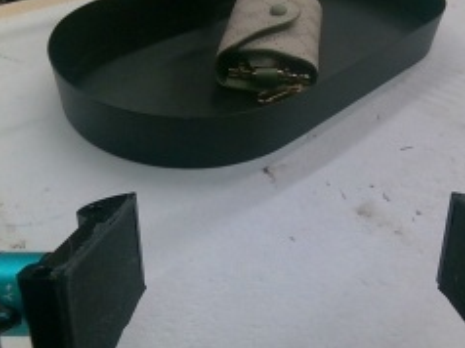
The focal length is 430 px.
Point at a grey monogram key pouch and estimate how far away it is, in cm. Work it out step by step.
Pixel: (270, 43)
Edge pixels: (227, 28), (318, 59)
Size in the image = √((318 − 227)² + (59 − 28)²) = 96 px
Real size ≈ 5.7 cm
Depth = focal length × real size / size in the image = 430 × 5.7 / 96 = 25.5 cm
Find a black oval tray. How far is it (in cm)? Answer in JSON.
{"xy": [163, 128], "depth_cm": 19.1}
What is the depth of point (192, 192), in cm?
19.8
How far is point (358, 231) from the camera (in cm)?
18.9
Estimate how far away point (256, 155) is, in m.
0.21
